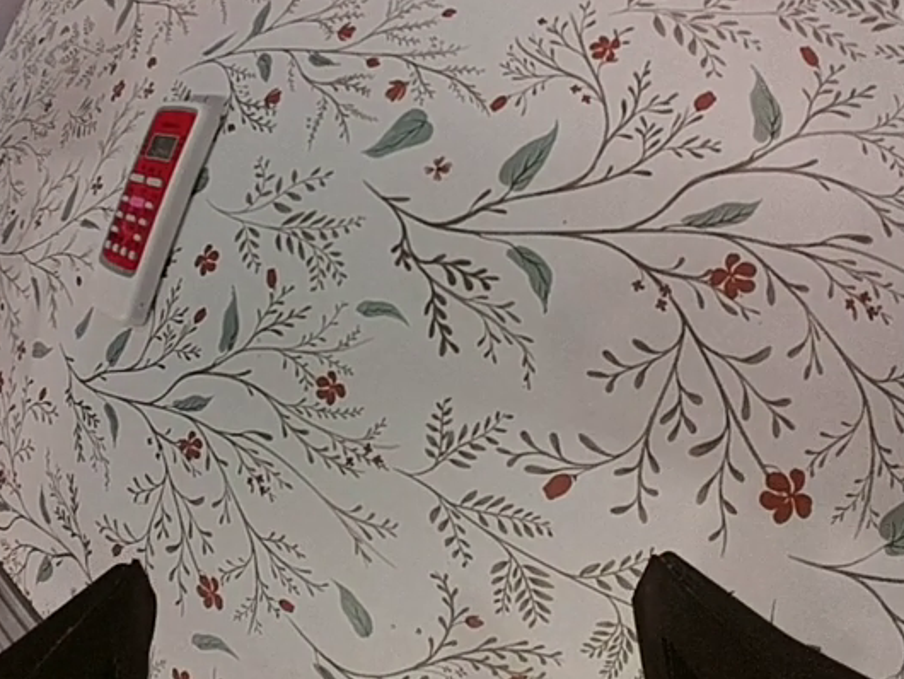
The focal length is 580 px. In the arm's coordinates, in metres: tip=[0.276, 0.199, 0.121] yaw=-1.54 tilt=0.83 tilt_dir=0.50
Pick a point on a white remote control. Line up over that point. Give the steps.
White remote control: pixel (162, 179)
Spot straight below the gripper: (536, 529)
Gap right in the image ≈ -0.184 m
Gap up in the image ≈ 0.178 m
Image right, in the arm's axes = (cos(yaw), sin(yaw)) = (cos(-1.54), sin(-1.54)) = (0.031, -1.000)
Image up, in the arm's axes = (-sin(yaw), cos(yaw)) = (1.000, 0.031)
Move = gap right × image right + gap up × image up = -0.184 × (0.031, -1.000) + 0.178 × (1.000, 0.031) = (0.172, 0.190) m
Goal = tip + move = (0.276, 0.199) + (0.172, 0.190) = (0.448, 0.389) m
Distance to move = √(0.172² + 0.190²) = 0.256 m
Lined up to begin with (within 0.02 m)? 0.256 ≥ 0.02, so no
